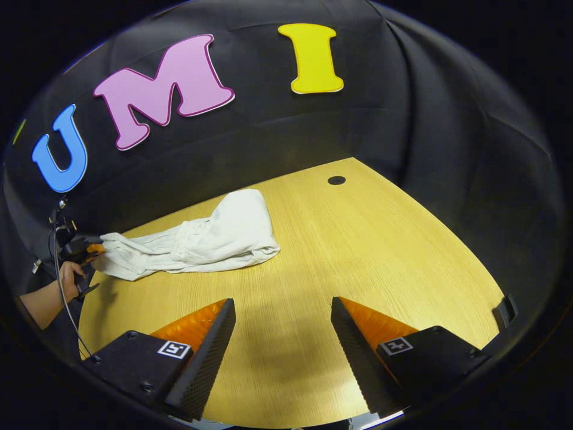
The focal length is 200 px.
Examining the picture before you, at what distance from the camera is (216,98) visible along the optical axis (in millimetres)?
401

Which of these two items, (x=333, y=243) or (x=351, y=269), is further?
(x=333, y=243)

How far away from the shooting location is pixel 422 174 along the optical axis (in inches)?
23.86

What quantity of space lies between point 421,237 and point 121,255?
2.994 ft

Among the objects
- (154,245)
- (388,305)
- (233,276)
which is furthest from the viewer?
(154,245)

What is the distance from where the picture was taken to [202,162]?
55.0 cm

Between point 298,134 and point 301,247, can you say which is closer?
point 301,247

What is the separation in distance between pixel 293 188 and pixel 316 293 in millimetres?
397

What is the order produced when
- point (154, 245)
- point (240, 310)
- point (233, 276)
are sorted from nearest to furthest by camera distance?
1. point (240, 310)
2. point (233, 276)
3. point (154, 245)

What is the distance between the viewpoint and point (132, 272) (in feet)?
1.469

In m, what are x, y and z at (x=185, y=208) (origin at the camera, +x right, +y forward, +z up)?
(-0.389, 0.673, 0.032)

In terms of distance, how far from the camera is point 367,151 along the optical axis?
66.9 cm

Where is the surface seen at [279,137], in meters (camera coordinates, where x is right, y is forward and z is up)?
(-0.020, 0.561, 0.279)

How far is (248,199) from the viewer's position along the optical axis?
51.7 cm

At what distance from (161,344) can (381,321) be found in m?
0.130

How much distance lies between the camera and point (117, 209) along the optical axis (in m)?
0.549

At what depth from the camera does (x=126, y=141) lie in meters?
0.381

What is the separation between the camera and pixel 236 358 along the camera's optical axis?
220 millimetres

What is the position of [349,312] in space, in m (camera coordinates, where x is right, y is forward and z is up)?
(0.045, 0.114, -0.077)

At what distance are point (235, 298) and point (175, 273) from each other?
0.208 metres

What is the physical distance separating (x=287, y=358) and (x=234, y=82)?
0.677 meters

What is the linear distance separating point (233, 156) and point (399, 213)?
509 millimetres

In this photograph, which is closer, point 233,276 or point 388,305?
point 388,305
